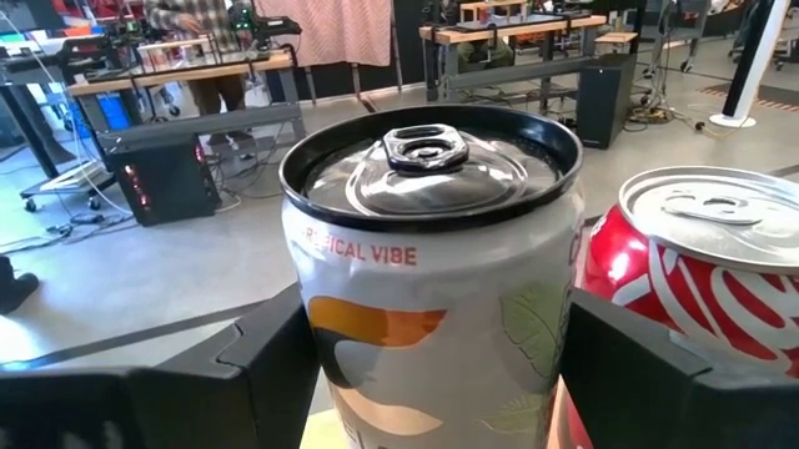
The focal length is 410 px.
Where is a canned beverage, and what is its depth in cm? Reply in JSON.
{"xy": [433, 203], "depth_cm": 7.1}
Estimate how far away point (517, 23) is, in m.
2.975
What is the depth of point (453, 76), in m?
3.012
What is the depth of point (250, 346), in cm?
6.7
